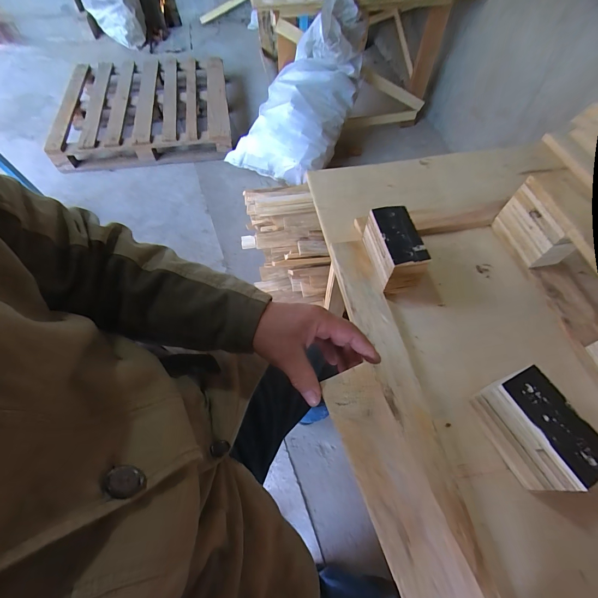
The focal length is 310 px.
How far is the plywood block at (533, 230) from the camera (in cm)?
52.5
